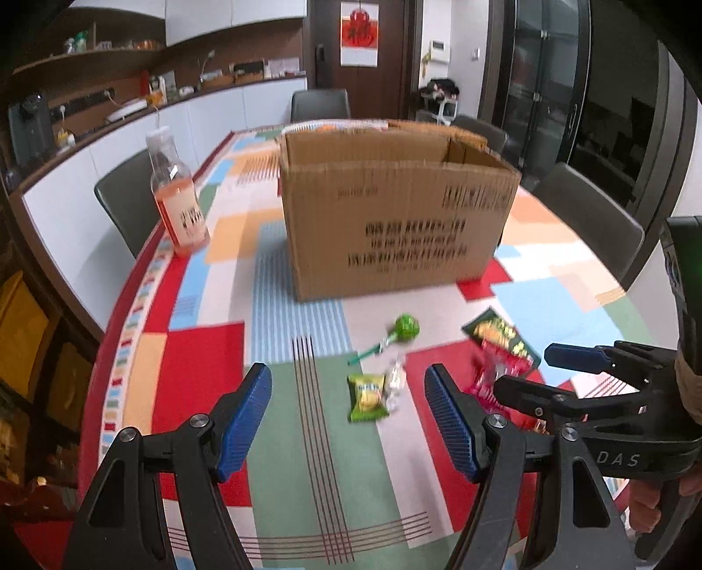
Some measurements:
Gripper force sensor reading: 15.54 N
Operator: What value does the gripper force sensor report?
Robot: 15.54 N
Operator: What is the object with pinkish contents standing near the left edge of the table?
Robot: A clear bottle
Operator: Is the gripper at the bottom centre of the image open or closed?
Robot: It is open.
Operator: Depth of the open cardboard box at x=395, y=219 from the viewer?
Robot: about 23.2 cm
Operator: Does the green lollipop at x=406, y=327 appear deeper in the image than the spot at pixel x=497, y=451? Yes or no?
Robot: yes
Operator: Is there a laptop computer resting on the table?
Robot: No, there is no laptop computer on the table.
